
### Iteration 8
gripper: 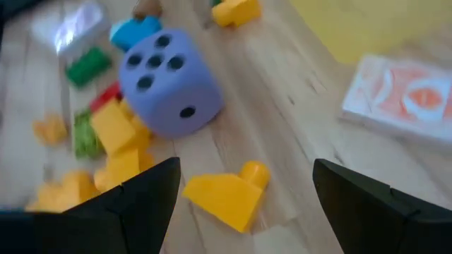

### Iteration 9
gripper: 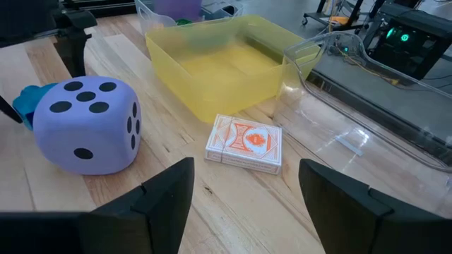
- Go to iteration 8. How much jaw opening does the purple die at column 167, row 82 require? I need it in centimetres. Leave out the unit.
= 7.6
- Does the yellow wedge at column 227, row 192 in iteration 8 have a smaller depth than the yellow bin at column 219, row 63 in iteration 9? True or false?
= true
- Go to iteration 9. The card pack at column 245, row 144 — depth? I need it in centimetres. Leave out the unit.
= 28.4
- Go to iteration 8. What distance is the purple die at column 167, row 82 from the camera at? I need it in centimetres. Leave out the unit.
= 19.6
